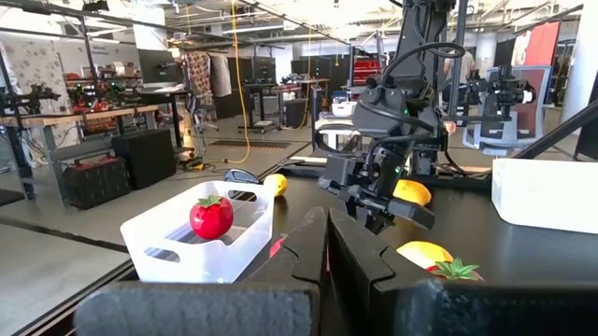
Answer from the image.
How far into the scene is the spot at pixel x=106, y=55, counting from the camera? 4.40 metres.
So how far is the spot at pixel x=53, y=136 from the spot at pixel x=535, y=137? 4.52 metres.
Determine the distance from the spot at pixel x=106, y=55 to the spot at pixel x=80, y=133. 1.62 metres.
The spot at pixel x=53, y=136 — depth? 2.97 metres.
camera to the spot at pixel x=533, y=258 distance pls 0.41 metres.
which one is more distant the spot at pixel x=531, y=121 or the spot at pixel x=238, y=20 The spot at pixel x=238, y=20.
